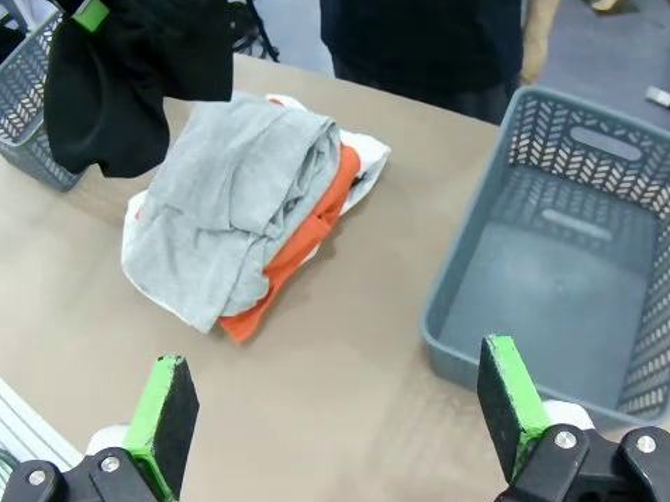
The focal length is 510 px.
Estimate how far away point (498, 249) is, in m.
0.558
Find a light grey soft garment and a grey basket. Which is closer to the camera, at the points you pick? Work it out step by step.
Light grey soft garment: at (251, 166), depth ≈ 49.1 cm
Grey basket: at (573, 260), depth ≈ 54.2 cm
Comparison: 49.1 < 54.2
Closer to the camera: light grey soft garment
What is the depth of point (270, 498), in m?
0.448
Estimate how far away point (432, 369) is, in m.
0.500
